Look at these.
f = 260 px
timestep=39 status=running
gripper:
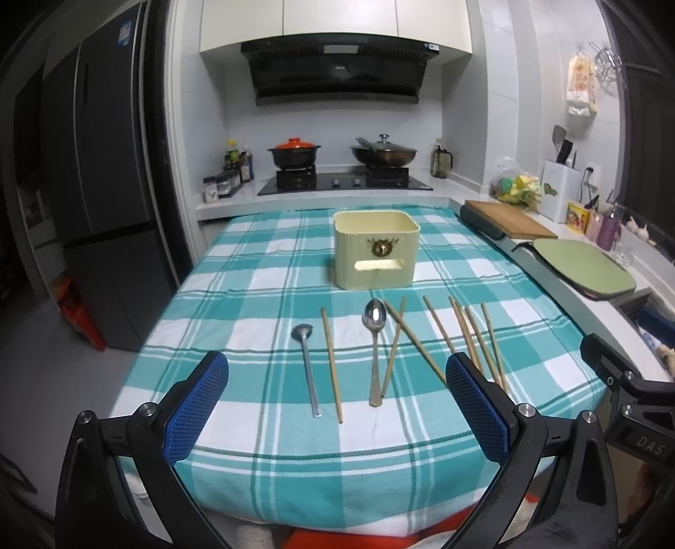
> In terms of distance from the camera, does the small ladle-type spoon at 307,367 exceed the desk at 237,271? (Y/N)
N
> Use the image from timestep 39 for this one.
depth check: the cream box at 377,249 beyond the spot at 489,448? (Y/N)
Y
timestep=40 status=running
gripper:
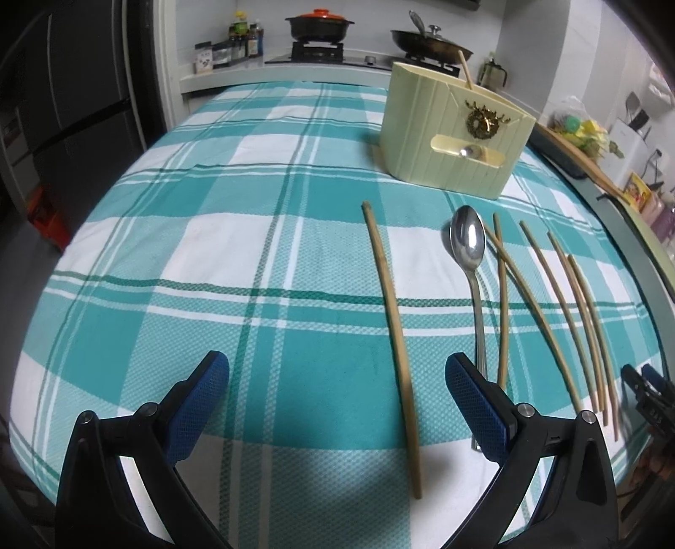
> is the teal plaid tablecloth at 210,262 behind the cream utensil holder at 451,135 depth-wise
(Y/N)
N
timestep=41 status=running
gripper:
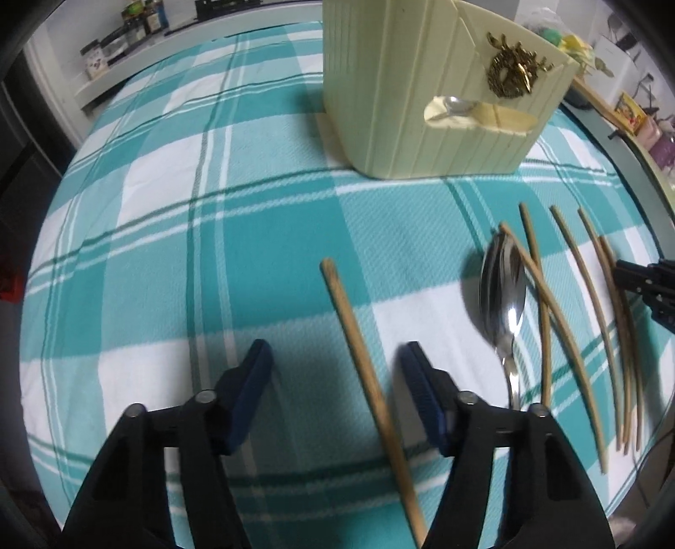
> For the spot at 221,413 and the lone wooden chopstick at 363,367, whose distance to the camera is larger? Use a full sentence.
As for the spot at 221,413 and the lone wooden chopstick at 363,367, the farther away is the lone wooden chopstick at 363,367.
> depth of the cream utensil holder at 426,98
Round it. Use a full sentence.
The cream utensil holder at 426,98 has a depth from the camera of 10 cm.
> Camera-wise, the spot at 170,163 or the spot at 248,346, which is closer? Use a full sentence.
Between the spot at 170,163 and the spot at 248,346, the lens is nearest to the spot at 248,346.
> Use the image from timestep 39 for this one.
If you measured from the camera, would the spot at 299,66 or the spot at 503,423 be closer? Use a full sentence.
Between the spot at 503,423 and the spot at 299,66, the nearer to the camera turns out to be the spot at 503,423.
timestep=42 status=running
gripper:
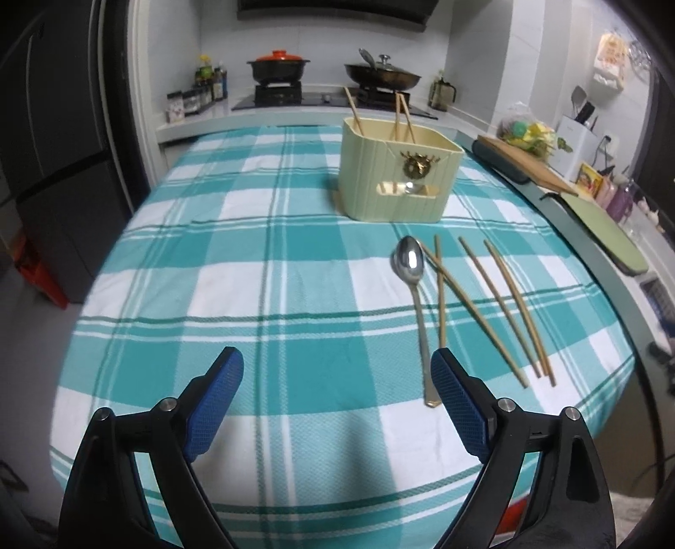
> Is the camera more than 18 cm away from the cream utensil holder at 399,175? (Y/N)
Y
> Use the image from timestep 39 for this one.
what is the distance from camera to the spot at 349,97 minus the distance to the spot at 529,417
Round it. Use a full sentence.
The spot at 349,97 is farther from the camera than the spot at 529,417 by 109 cm.
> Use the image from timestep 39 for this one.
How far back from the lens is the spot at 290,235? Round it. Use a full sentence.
The estimated depth of the spot at 290,235 from the camera is 76 cm.
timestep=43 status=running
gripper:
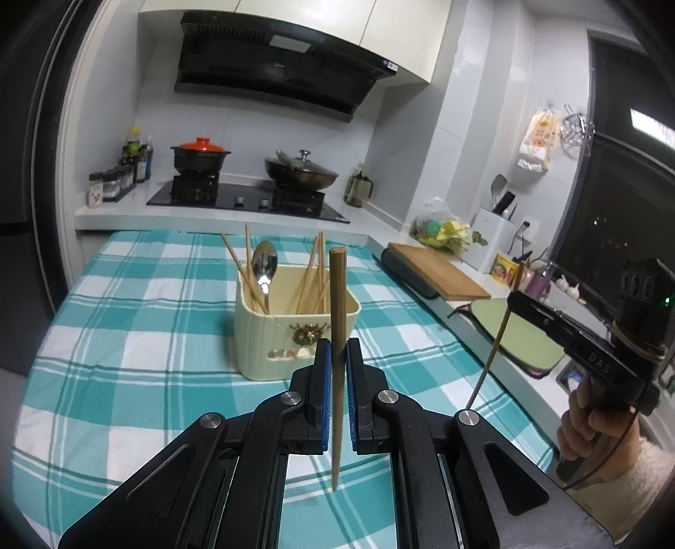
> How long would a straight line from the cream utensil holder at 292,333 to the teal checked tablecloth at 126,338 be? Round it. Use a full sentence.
The distance from the cream utensil holder at 292,333 to the teal checked tablecloth at 126,338 is 28 cm.
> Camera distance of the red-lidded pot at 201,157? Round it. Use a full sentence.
The red-lidded pot at 201,157 appears at a camera distance of 76 cm.
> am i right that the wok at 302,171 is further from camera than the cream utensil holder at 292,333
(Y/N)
Y
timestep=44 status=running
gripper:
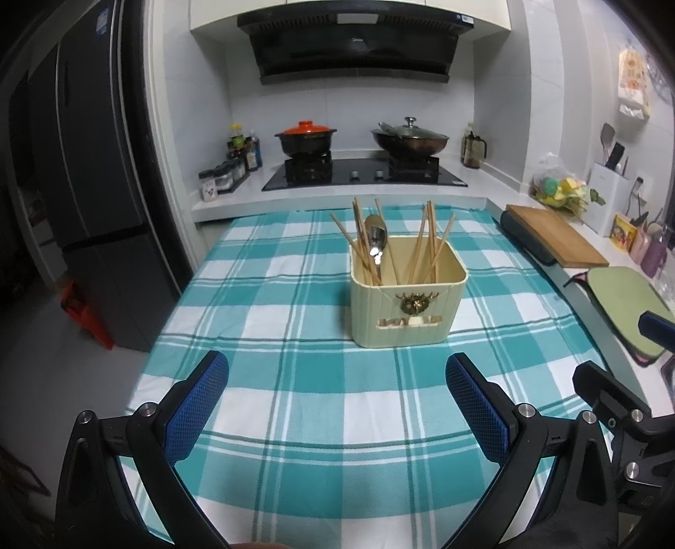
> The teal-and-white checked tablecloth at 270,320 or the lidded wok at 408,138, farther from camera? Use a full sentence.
For the teal-and-white checked tablecloth at 270,320 versus the lidded wok at 408,138, the deeper object is the lidded wok.
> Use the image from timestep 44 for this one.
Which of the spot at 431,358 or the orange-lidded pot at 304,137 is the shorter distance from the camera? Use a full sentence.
Between the spot at 431,358 and the orange-lidded pot at 304,137, the one that comes first in depth is the spot at 431,358.
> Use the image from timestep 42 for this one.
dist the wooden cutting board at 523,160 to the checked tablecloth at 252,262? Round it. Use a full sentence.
Taking depth into account, the wooden cutting board at 523,160 and the checked tablecloth at 252,262 are 74 cm apart.
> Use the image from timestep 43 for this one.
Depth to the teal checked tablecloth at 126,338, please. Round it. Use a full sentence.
The camera is separated from the teal checked tablecloth at 126,338 by 31 cm.
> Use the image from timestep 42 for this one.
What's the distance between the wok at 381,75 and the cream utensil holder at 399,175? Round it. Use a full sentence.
The vector from the wok at 381,75 to the cream utensil holder at 399,175 has a length of 75 cm.
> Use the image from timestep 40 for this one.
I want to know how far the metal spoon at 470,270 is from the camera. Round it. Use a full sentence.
The camera depth at the metal spoon at 470,270 is 19 cm.
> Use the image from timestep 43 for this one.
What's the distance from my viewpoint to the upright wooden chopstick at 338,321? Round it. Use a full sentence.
The camera depth at the upright wooden chopstick at 338,321 is 11 cm.
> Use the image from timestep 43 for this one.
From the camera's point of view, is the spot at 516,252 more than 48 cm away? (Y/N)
Y
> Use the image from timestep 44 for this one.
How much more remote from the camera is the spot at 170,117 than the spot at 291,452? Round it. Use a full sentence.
The additional distance from the camera to the spot at 170,117, beyond the spot at 291,452, is 31 cm.
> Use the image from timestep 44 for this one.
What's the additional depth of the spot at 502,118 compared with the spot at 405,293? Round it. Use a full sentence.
The additional distance from the camera to the spot at 502,118, beyond the spot at 405,293, is 48 cm.
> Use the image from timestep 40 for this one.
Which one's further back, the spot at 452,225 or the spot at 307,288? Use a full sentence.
As for the spot at 452,225 and the spot at 307,288, the farther away is the spot at 452,225.
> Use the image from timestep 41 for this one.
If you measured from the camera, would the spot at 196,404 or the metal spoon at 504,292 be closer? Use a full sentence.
Of the spot at 196,404 and the metal spoon at 504,292, nearest the camera position is the spot at 196,404.
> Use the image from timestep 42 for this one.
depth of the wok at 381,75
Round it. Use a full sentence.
Relative to the camera, the wok at 381,75 sits at a depth of 73 cm.
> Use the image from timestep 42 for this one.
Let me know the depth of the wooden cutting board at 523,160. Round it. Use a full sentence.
The wooden cutting board at 523,160 lies at roughly 53 cm from the camera.
